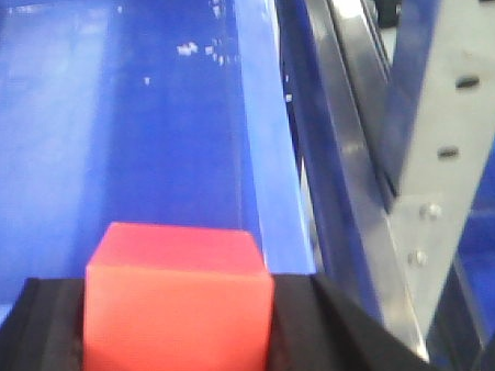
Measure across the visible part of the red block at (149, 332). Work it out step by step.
True size ~ 3.2 cm
Edges: (85, 328), (266, 340)
Apparent size = sqrt((266 - 85)**2 + (340 - 328)**2) = 181 px
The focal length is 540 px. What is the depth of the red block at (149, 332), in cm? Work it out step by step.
Distance = focal length * true size / apparent size = 540 * 3.2 / 181 = 9.5 cm
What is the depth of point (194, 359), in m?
0.095
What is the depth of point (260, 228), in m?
0.200
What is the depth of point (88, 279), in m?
0.093
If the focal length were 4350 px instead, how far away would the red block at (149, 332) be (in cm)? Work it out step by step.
Distance = focal length * true size / apparent size = 4350 * 3.2 / 181 = 76.9 cm
